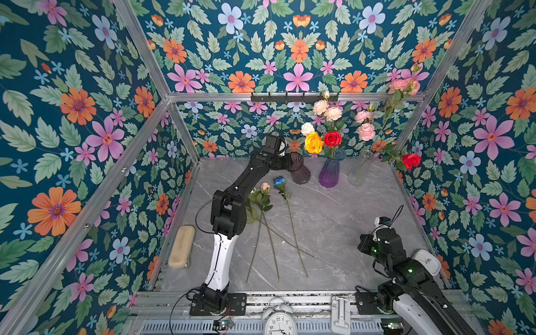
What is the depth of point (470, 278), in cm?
74.9
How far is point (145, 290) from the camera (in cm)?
82.4
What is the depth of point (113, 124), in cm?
67.6
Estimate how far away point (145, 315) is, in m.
0.731
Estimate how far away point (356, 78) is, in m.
0.891
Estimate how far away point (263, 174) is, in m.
0.712
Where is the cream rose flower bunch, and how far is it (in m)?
(323, 107), 0.880 m
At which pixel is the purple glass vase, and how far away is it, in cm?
(329, 175), 102.0 cm
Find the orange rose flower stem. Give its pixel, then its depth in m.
(313, 143), 0.700 m
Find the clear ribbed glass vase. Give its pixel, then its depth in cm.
(362, 170), 102.7 cm
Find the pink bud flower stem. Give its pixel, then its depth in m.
(410, 84), 0.861 m
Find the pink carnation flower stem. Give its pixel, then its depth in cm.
(366, 129), 87.4 cm
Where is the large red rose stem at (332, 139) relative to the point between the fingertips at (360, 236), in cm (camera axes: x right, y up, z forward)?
-14.1, 36.5, -12.9
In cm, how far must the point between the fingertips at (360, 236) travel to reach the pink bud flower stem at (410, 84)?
66.8
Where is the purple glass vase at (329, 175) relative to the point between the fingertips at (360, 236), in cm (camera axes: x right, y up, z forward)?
-8.0, 24.7, 19.6
